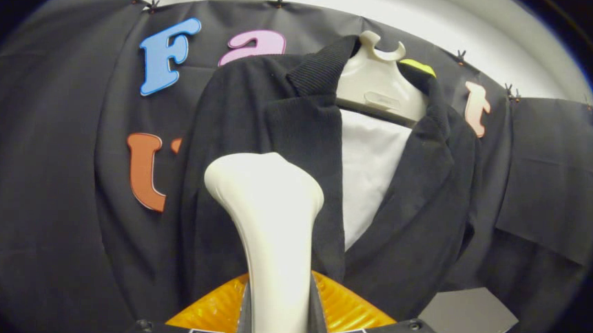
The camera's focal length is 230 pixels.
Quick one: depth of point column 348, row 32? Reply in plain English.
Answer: Its depth is about 65.0 centimetres.
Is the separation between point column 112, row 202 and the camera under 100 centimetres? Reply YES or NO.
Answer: YES
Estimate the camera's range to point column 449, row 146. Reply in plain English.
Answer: Maybe 23.7 centimetres.
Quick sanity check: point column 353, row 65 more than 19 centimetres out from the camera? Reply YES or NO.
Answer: YES
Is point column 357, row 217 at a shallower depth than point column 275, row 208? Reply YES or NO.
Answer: NO
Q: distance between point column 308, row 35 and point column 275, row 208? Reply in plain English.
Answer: Somewhere around 75.9 centimetres.
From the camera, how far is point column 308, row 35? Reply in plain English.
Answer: Roughly 65.2 centimetres from the viewpoint.
